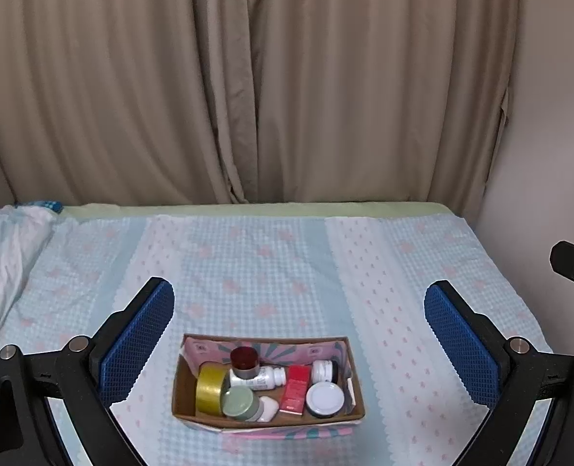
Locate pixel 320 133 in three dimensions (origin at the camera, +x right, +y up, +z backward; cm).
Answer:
(10.2, 30.7, -88.5)

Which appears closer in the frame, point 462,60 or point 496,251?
point 462,60

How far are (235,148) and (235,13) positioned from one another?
0.453m

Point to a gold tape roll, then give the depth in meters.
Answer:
(209, 388), 0.450 meters

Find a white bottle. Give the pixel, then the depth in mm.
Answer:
(259,378), 518 mm

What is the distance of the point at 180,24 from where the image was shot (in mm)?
630

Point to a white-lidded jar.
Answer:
[325, 399]

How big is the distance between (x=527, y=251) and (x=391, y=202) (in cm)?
54.3

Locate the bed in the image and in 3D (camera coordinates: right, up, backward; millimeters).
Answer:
[252,268], at (-91, -95, -788)

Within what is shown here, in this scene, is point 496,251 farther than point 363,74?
Yes

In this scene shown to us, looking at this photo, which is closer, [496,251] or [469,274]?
[469,274]

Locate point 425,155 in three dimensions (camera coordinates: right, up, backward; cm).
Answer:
(49.5, 26.7, -96.3)

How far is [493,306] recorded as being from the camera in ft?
2.169

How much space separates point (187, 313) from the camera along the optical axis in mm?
669

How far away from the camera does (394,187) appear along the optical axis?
102.2 centimetres

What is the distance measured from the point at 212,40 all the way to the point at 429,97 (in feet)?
2.283

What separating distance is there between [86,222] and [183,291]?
0.505 m

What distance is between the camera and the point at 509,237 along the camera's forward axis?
864 millimetres

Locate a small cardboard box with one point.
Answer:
[269, 421]

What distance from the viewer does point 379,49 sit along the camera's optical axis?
0.718 metres

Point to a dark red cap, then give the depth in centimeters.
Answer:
(243, 358), 51.1 centimeters

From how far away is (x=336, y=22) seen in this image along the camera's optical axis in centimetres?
66.8

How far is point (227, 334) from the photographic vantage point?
63.6cm
